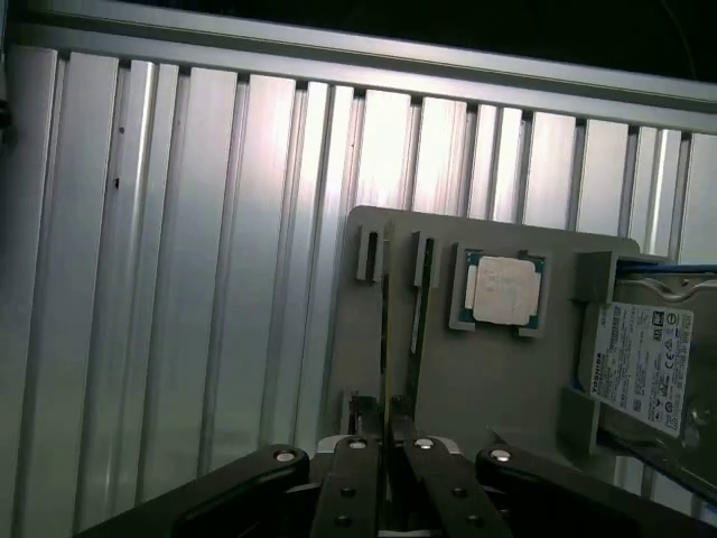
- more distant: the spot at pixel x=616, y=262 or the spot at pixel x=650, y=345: the spot at pixel x=616, y=262
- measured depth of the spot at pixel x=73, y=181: 29.2 centimetres
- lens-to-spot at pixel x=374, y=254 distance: 29.5 centimetres
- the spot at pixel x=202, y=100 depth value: 29.6 centimetres
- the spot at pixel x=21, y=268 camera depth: 28.8 centimetres
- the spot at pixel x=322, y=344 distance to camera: 30.0 centimetres
